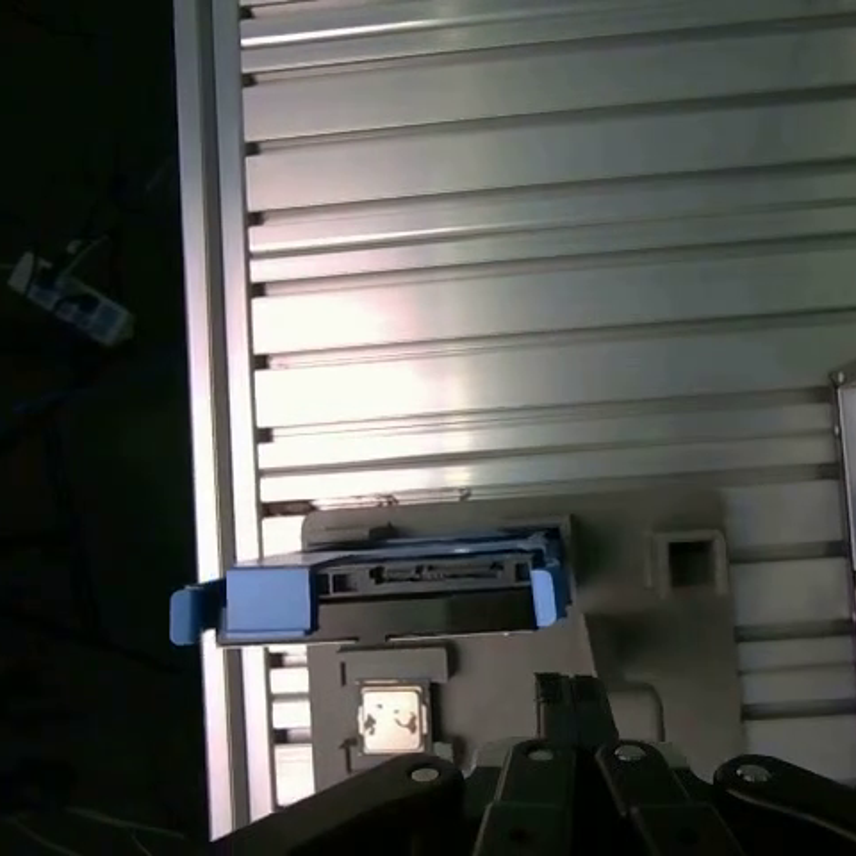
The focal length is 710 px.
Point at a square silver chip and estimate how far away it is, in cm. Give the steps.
Location: (393, 712)
Edge pixels: (359, 719), (427, 719)
Apparent size = 427 − 359 = 68 px
Actual size ≈ 3.4 cm
Distance = focal length × actual size / apparent size = 710 × 3.4 / 68 = 35.5 cm
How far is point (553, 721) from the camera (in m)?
0.135
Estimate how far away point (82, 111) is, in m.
1.269
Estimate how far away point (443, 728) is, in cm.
35.6
